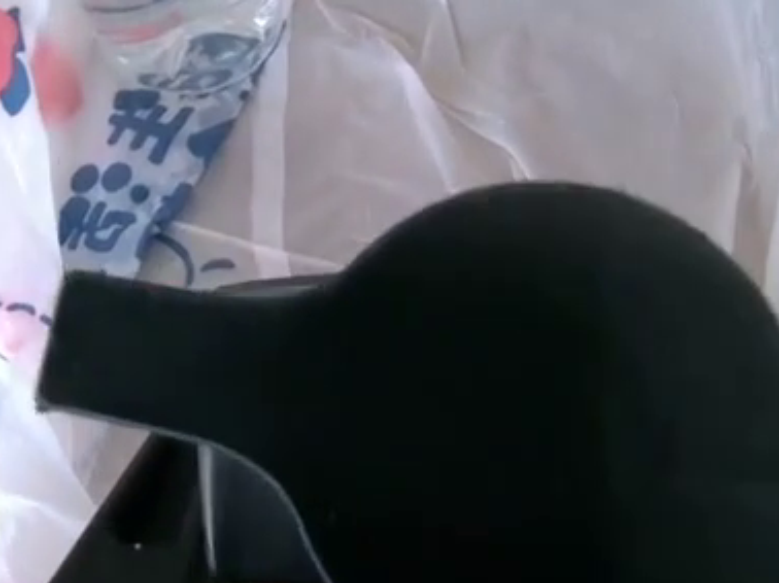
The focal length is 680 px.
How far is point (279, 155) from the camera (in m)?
0.207
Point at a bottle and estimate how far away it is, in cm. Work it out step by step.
Location: (186, 48)
Endpoints: (102, 47), (275, 47)
Size in the image = 275 - 102 = 173 px
Real size ≈ 5.3 cm
Depth = focal length * real size / size in the image = 680 * 5.3 / 173 = 20.8 cm
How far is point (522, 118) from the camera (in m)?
0.193
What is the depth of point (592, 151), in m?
0.191
